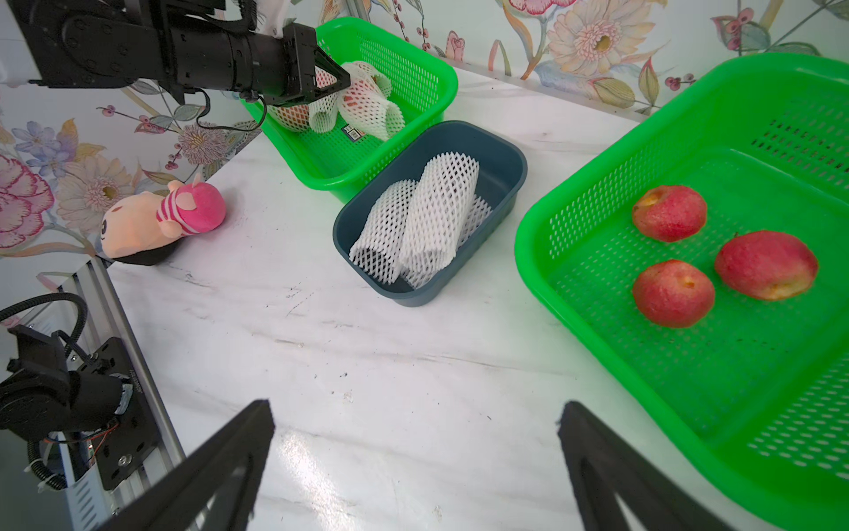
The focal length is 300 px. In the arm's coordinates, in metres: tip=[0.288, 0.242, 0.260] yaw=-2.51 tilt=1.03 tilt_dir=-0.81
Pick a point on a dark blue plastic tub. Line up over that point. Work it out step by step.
Dark blue plastic tub: at (503, 174)
Where the gripper would land: (468, 445)
Error right in the image: about 0.076 m
Error up in the image: about 0.304 m
Image right, in the arm's axes = (cos(yaw), sin(yaw)) = (cos(-2.51), sin(-2.51)) = (-0.807, -0.590)
Image up, in the arm's axes = (-sin(yaw), cos(yaw)) = (0.590, -0.807)
Move = error right * image right + error up * image up = 0.076 * (-0.807, -0.590) + 0.304 * (0.590, -0.807) = (0.118, -0.290) m
Target = tip + move = (0.288, 0.242) + (0.118, -0.290) = (0.406, -0.048) m
Length of the move = sqrt(0.118^2 + (-0.290)^2) = 0.313 m
Lined up before the move (within 0.02 m)? 0.313 >= 0.02, so no
